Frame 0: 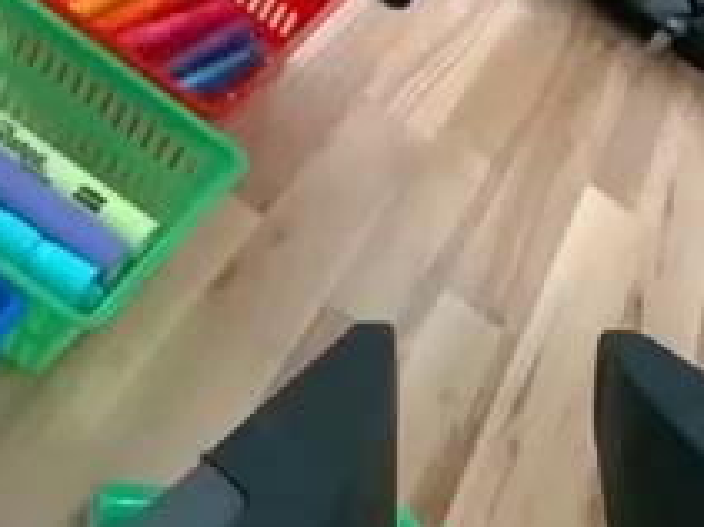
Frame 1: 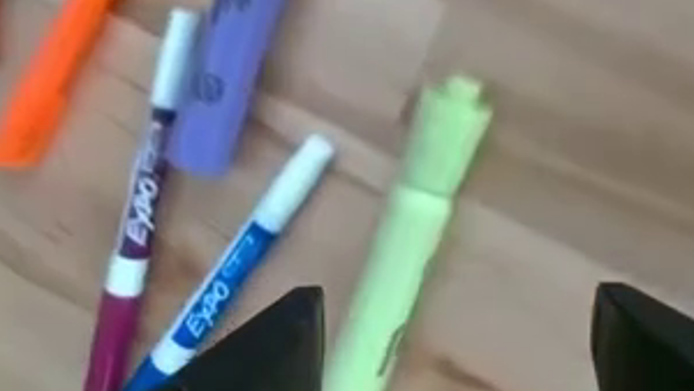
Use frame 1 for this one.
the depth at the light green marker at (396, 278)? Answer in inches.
7.7
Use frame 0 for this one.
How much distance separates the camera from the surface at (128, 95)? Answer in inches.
16.8
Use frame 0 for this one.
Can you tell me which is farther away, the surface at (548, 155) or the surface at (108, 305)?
surface at (548, 155)
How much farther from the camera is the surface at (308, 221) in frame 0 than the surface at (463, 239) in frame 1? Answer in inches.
11.9
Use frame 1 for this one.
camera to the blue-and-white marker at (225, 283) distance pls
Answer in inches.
8.9
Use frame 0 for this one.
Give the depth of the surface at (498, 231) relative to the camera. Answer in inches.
21.9
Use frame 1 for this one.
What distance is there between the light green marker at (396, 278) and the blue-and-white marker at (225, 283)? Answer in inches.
2.2
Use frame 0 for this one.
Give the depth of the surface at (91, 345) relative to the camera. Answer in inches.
16.3
